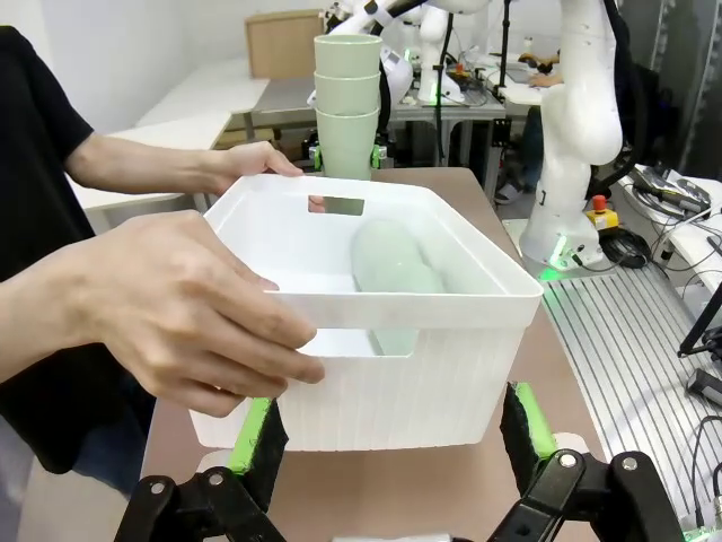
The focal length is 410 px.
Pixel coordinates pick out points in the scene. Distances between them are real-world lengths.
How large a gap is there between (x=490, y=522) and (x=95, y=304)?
438 mm

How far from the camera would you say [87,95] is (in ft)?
4.844

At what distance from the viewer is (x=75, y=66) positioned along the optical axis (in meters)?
1.347

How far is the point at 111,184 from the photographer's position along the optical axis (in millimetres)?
517

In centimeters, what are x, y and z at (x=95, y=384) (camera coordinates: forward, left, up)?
(50.7, 40.0, -15.8)

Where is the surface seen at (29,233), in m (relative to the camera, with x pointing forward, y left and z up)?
(0.382, 0.408, 0.056)

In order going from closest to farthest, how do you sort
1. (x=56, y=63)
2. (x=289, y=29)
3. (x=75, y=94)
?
(x=56, y=63) < (x=75, y=94) < (x=289, y=29)

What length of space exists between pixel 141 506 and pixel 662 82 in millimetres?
3784

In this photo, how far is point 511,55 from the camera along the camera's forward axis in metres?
2.470

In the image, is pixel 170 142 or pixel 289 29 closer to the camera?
pixel 170 142

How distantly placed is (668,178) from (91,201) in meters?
1.740

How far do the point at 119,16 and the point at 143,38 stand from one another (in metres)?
0.319

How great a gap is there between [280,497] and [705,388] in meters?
0.801

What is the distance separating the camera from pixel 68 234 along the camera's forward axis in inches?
18.12

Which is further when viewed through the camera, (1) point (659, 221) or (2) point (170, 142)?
(2) point (170, 142)

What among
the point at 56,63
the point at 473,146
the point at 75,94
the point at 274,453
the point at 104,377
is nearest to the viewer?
the point at 274,453

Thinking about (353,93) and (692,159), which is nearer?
(353,93)

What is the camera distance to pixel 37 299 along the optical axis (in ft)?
0.564

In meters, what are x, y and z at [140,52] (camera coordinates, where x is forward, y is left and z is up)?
(1.948, 1.340, 1.363)

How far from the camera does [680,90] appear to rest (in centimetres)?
223.9

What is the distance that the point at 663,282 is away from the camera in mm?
849

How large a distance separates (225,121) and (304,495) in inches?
50.99

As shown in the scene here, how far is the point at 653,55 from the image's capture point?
239.7 cm
